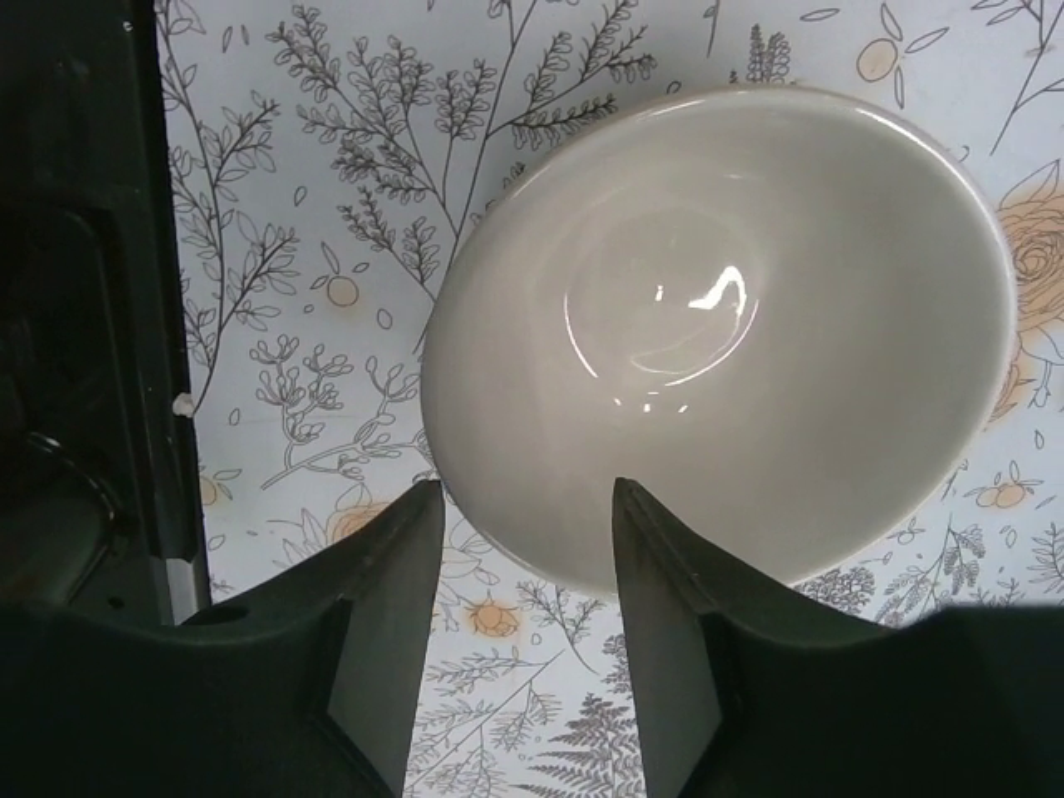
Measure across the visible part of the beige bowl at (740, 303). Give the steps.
Real size ≈ 11.0 cm
Edge pixels: (426, 354), (1012, 322)
Size in the image = √((1012 - 426)² + (354 - 322)²) = 587 px
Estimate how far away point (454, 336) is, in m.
0.123
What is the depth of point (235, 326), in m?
0.190
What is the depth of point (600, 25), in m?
0.151
